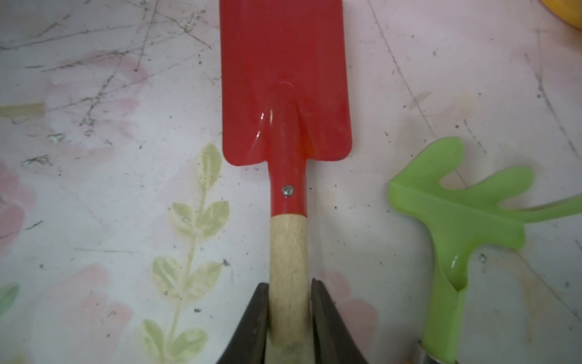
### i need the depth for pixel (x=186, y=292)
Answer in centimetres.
11.7 cm

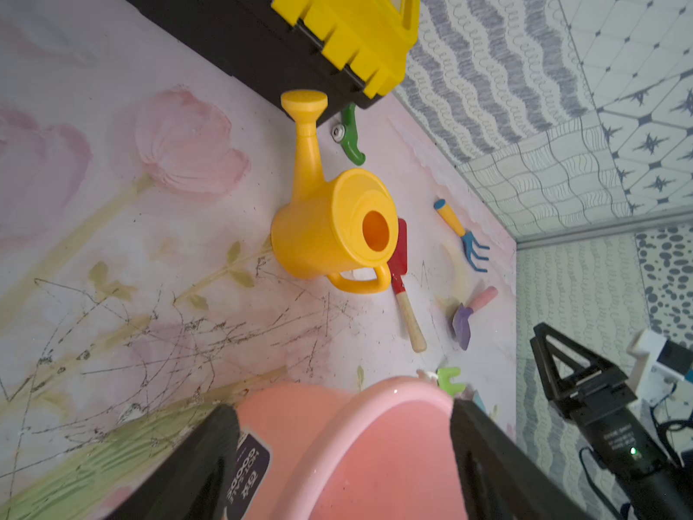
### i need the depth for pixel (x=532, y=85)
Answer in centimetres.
52.8 cm

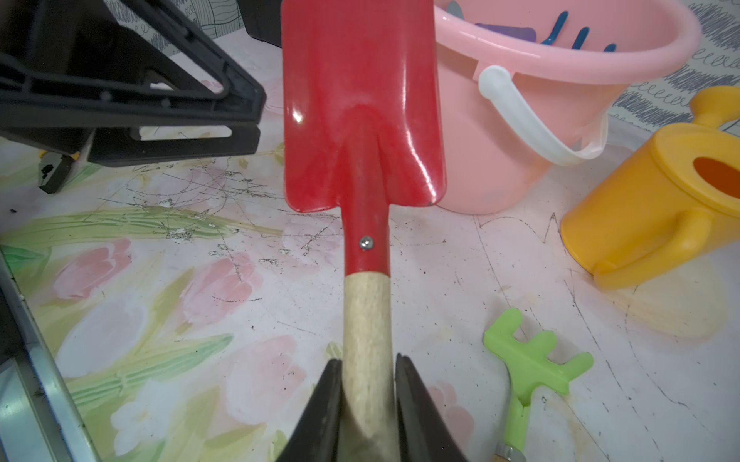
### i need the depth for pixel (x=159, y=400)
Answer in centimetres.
20.3 cm

